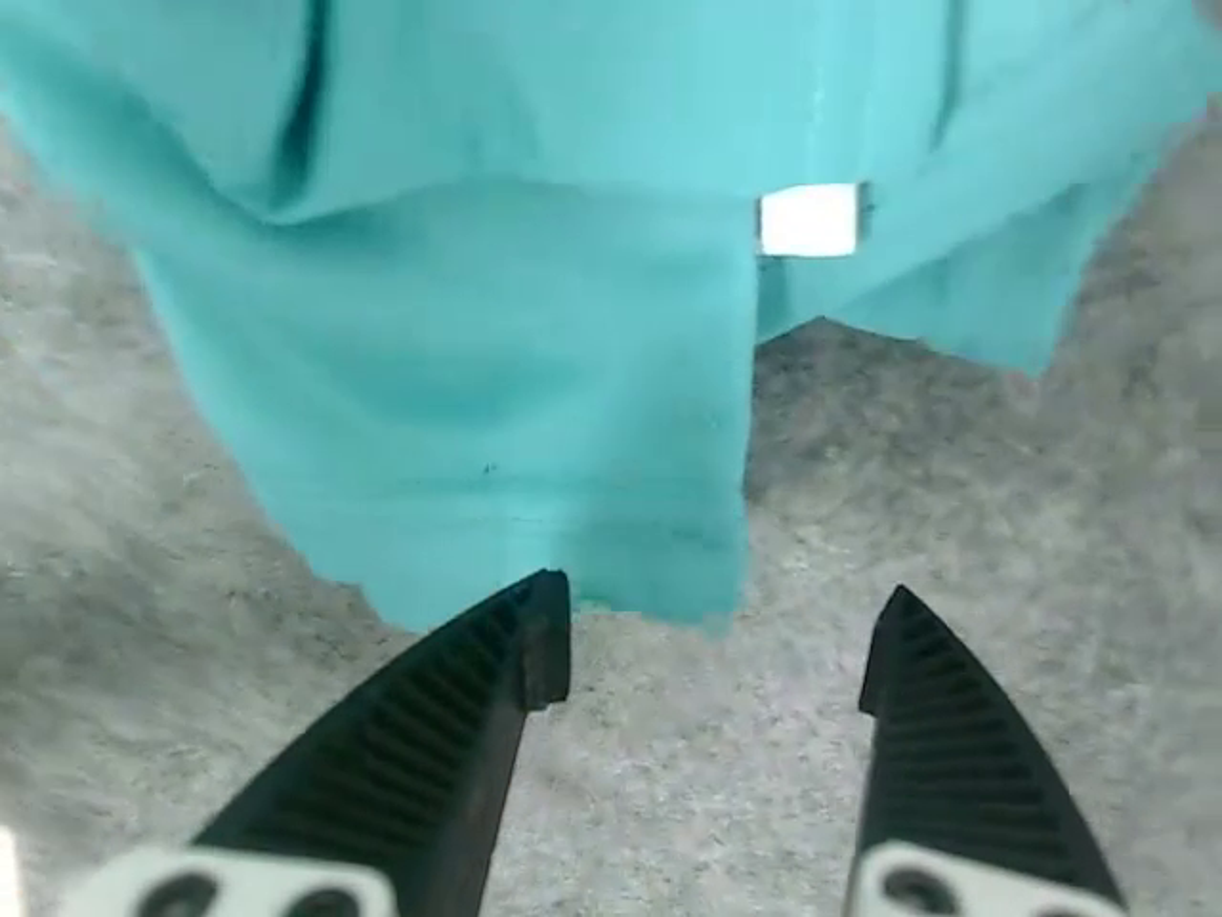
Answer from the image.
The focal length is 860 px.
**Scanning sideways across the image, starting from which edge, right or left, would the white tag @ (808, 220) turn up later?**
Left.

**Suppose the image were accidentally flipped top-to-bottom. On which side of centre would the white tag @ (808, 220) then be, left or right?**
Right.

